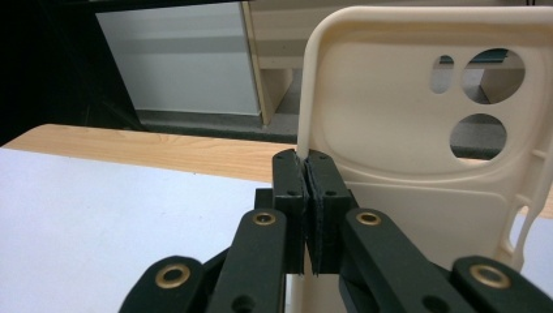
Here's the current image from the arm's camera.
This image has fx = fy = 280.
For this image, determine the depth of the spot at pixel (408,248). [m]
0.06 m.
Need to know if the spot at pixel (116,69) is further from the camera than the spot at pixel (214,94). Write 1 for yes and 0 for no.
0
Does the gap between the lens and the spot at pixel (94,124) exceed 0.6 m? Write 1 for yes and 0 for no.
1
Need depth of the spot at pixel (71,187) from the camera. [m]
0.33 m.
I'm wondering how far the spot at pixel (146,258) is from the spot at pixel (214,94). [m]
1.36 m.
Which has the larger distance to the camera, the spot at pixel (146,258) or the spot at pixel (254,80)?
The spot at pixel (254,80).
